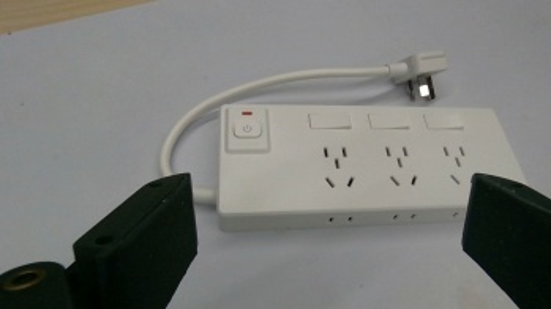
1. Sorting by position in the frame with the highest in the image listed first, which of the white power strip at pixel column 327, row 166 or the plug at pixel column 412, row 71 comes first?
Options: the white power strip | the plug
the plug
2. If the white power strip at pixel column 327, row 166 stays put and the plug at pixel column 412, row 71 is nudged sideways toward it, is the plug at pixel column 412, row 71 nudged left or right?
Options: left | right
left
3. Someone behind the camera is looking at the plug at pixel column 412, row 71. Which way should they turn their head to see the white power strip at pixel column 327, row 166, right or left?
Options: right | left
left
